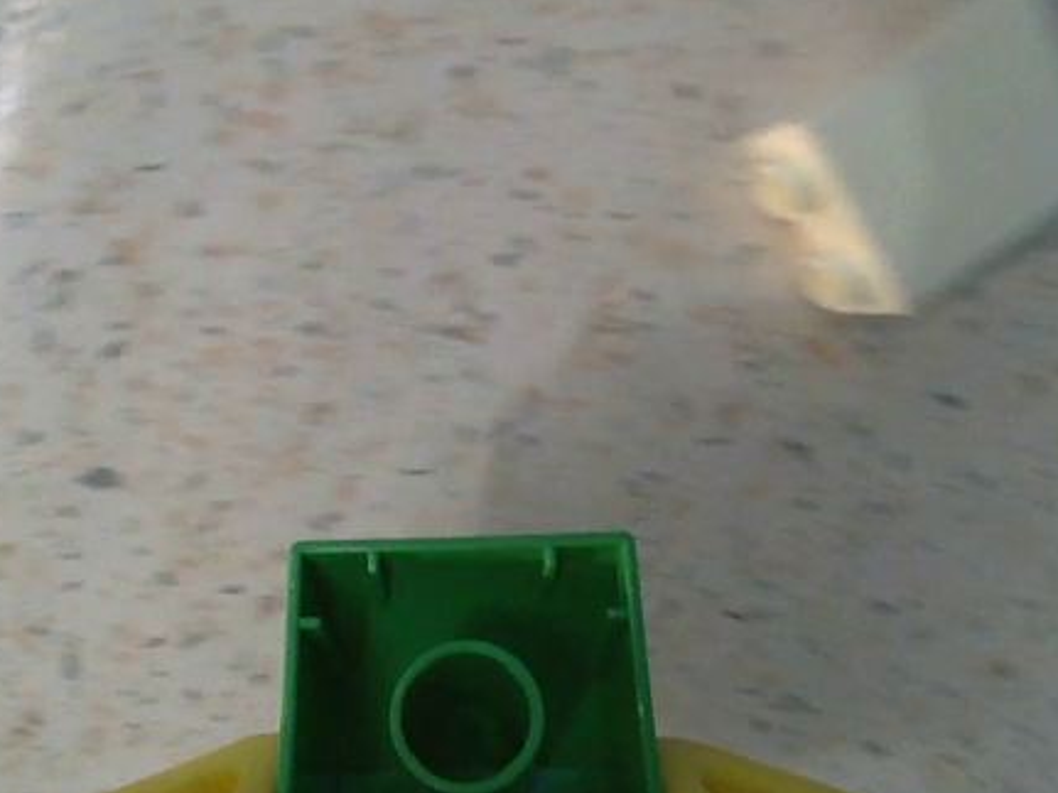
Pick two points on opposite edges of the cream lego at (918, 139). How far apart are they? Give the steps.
Real span ≈ 3.2 cm
Edge pixels: (875, 70), (993, 259)
Span in pixels = √((993 − 875)² + (259 − 70)²) = 223 px
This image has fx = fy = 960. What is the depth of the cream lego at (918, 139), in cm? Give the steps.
Distance from the camera = focal length × real span ÷ span in pixels = 960 × 3.2 ÷ 223 = 13.8 cm
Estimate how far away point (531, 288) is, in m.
0.143
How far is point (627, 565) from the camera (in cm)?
8.7
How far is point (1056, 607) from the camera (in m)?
0.161
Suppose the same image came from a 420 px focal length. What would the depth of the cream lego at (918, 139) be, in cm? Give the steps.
Distance from the camera = focal length × real span ÷ span in pixels = 420 × 3.2 ÷ 223 = 6.0 cm
